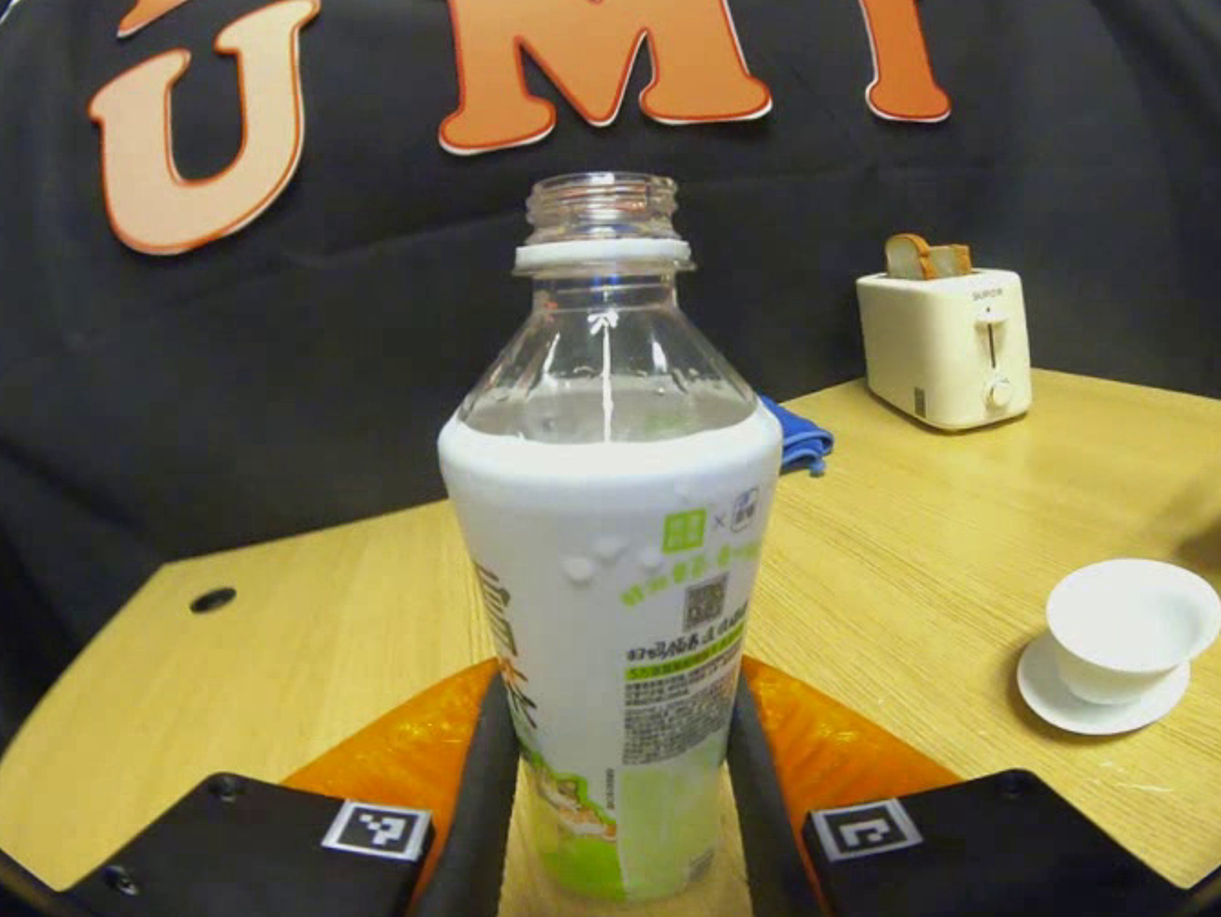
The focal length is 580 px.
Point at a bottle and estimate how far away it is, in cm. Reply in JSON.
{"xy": [611, 431], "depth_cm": 8.1}
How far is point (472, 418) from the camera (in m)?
0.090
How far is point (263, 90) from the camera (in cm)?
42.2
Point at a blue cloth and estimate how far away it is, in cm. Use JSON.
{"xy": [806, 443], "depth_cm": 54.6}
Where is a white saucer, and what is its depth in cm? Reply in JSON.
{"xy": [1057, 704], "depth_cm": 17.2}
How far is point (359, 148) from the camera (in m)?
0.474
